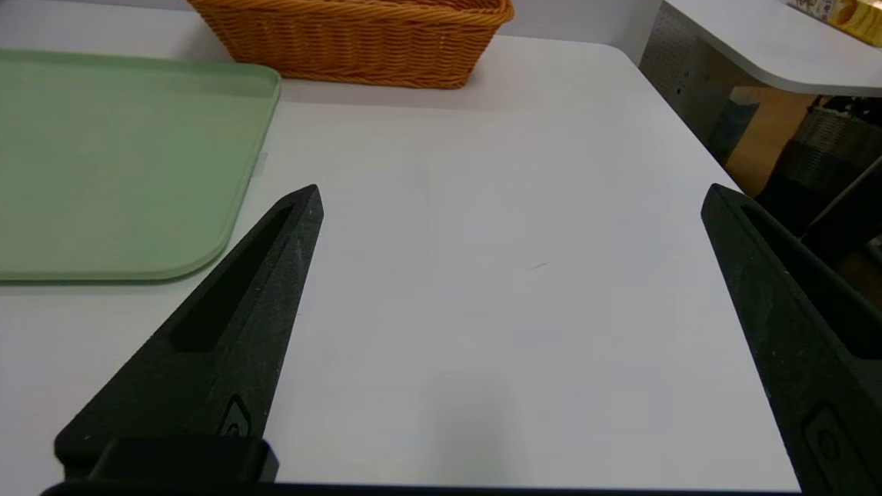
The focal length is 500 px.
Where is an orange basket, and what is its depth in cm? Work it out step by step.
Position in the image: (341, 19)
Endpoints: (185, 0), (501, 26)
Span in pixels = sqrt((501 - 185)^2 + (26 - 0)^2) = 317 px
Actual span ≈ 26.0 cm
Depth = focal length * actual span / span in pixels = 500 * 26.0 / 317 = 41.0 cm
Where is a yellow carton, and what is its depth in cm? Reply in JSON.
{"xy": [844, 7], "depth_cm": 87.7}
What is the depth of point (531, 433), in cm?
24.0
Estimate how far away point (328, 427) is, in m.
0.230
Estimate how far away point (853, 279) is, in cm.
155.7
